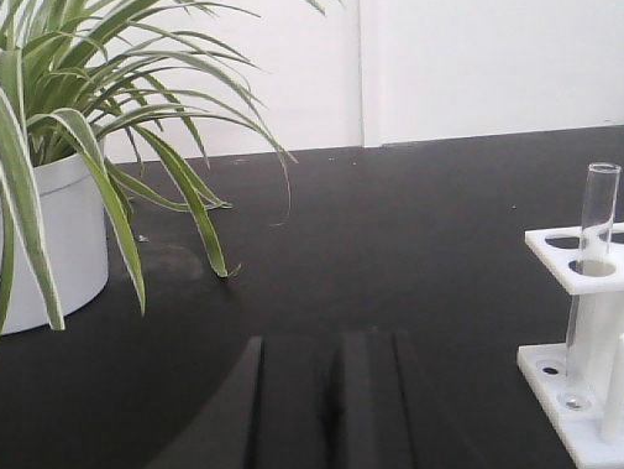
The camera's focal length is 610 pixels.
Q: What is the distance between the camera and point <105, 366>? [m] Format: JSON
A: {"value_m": 0.431}
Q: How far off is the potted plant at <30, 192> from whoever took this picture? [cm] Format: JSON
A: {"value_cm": 31.1}
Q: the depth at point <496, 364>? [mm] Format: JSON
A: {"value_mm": 407}
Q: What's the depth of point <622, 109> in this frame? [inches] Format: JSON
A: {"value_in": 35.6}
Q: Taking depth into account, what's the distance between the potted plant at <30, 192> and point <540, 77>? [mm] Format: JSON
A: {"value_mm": 763}
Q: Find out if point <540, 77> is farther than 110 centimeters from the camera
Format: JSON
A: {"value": false}
